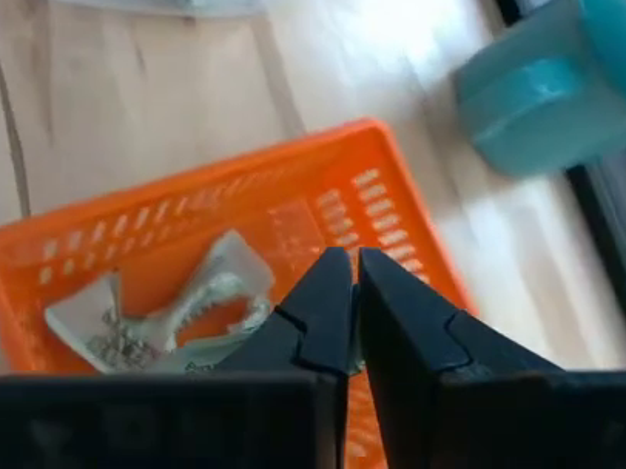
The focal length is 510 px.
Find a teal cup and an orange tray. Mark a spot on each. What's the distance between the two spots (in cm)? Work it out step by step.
Teal cup: at (566, 68), depth: about 26.4 cm
Orange tray: at (159, 323), depth: about 18.0 cm
Offset in the image plane: about 21.9 cm
Depth offset = 26.4 - 18.0 = 8.4 cm
Straight-line distance = sqrt(offset in the image plane^2 + depth offset^2) = sqrt(21.9^2 + 8.4^2) = 23.5 cm
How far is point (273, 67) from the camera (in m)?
0.264
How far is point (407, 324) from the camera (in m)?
0.073
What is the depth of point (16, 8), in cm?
20.2
